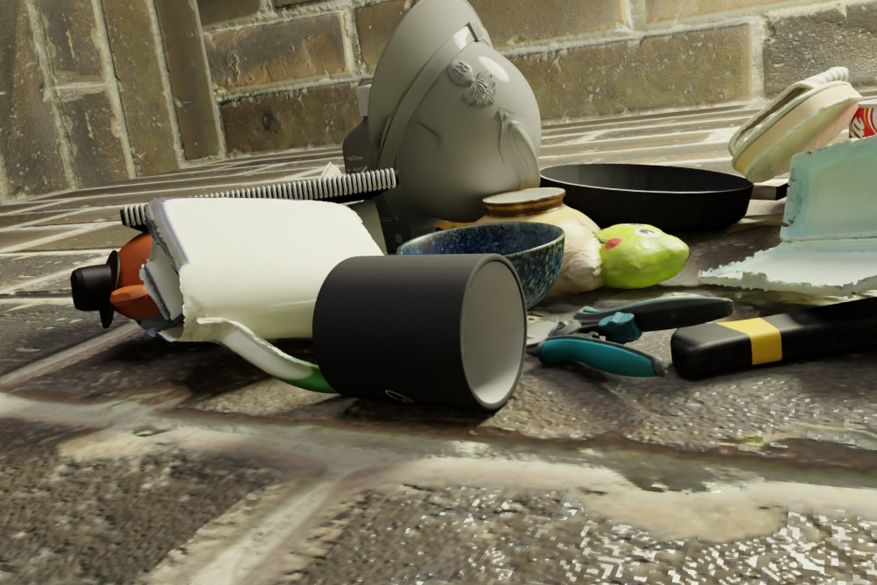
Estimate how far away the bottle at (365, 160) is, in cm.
85.2
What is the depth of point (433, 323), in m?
0.398
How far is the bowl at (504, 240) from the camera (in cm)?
54.7
